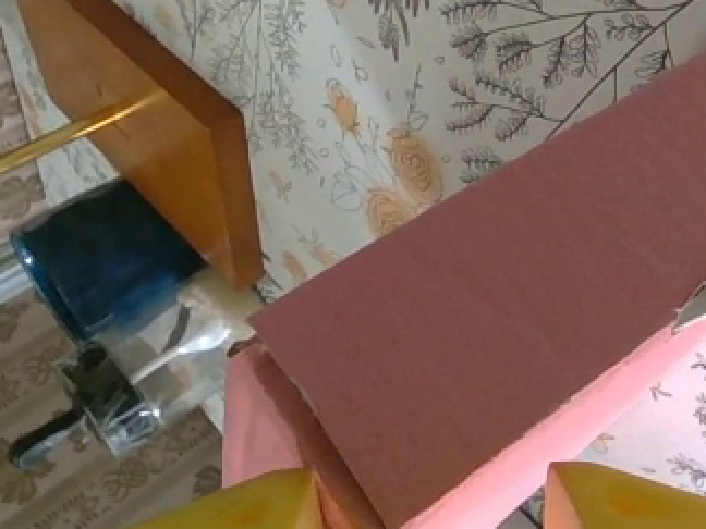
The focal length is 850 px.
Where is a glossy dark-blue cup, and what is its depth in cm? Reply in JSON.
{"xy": [101, 257], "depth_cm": 48.2}
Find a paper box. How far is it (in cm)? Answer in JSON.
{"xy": [458, 358], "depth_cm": 9.4}
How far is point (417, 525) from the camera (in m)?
0.089
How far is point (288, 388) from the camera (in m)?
0.092
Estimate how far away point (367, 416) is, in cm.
8.9
